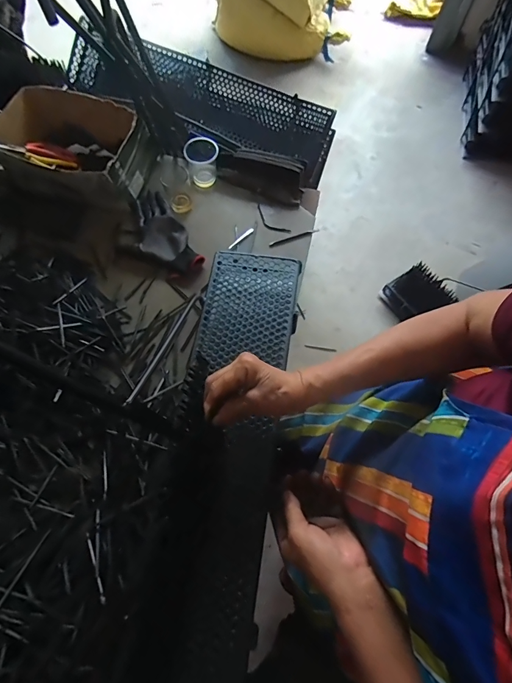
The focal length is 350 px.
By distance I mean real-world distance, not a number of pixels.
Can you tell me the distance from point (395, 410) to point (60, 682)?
0.542 metres

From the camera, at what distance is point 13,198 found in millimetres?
773

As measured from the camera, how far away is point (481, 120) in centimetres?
137.4

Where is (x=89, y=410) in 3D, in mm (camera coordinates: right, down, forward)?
(-269, 111, 569)

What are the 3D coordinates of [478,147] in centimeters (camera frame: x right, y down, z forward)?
(91.6, -80.0, 143.5)

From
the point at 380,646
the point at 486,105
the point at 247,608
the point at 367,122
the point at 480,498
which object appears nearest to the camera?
the point at 480,498

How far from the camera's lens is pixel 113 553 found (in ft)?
1.615

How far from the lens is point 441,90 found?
5.567 feet

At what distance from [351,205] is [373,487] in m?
1.301

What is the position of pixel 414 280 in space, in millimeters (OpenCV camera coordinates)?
(534, -206, 1180)

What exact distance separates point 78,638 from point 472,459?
526 mm

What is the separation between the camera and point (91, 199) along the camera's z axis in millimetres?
693

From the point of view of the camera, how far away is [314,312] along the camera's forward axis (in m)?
1.249

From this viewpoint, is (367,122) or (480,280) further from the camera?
(367,122)

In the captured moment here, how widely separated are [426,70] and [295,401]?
7.244 feet

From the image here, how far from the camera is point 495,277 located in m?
1.192

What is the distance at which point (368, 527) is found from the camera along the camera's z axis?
0.374 m

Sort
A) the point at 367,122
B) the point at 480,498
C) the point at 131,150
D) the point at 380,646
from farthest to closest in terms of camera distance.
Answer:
the point at 367,122
the point at 131,150
the point at 380,646
the point at 480,498

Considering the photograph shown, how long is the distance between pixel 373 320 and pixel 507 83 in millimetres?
949

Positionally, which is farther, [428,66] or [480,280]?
[428,66]

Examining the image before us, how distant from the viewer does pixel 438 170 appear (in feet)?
4.811

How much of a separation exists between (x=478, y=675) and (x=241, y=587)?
0.936 feet

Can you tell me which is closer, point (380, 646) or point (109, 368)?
point (380, 646)
